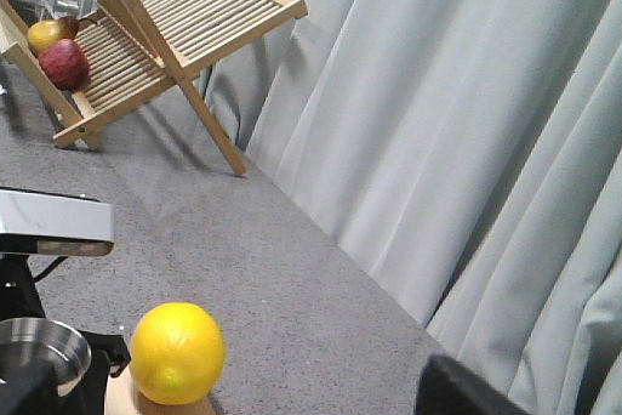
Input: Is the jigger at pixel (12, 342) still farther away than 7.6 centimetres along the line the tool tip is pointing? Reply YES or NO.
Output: YES
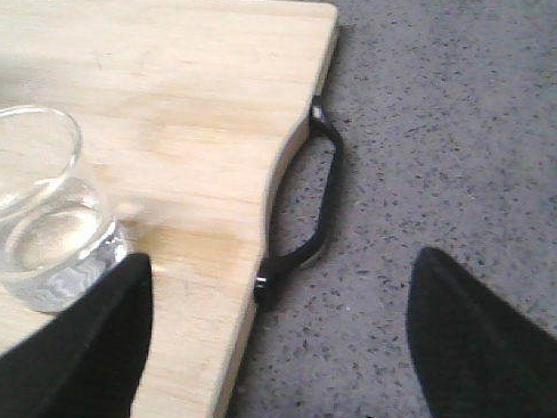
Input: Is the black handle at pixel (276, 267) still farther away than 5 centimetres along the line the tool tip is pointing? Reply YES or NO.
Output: YES
